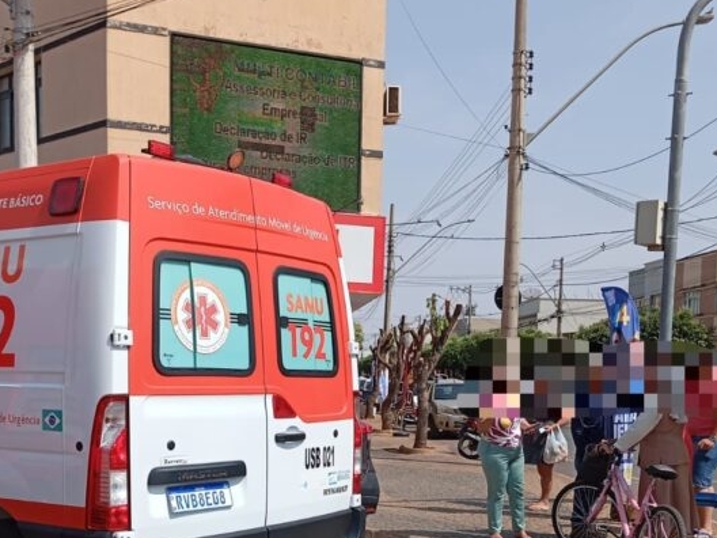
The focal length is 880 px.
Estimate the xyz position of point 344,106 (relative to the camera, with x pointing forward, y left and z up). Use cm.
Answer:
(1468, 24, 270)

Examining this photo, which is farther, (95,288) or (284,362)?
(284,362)

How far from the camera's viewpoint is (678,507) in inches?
299

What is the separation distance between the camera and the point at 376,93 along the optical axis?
49.1 feet

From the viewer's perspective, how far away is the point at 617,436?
8643mm

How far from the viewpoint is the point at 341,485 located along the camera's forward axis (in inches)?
215

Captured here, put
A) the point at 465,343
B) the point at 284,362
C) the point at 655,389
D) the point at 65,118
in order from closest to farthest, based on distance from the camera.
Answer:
the point at 284,362 → the point at 655,389 → the point at 65,118 → the point at 465,343

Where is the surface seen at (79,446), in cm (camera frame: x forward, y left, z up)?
(414, 132, -84)

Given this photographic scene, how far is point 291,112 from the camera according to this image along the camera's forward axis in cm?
1424

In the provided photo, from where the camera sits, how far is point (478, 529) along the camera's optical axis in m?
8.53

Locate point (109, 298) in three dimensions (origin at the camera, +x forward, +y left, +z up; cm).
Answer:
(414, 118, -14)

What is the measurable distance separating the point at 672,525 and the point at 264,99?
946cm

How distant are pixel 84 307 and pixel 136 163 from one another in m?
0.77

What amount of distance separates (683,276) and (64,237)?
64.7 m

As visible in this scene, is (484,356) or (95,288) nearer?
(95,288)

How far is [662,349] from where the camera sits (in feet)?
25.2

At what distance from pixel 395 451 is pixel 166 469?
12432 mm

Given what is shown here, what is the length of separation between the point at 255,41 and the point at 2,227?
990 cm

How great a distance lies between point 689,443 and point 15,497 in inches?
223

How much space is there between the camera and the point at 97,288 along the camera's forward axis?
4169mm

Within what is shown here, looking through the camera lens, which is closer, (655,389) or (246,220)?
(246,220)

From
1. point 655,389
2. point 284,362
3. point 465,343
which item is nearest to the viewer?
point 284,362

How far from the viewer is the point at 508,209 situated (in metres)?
12.3
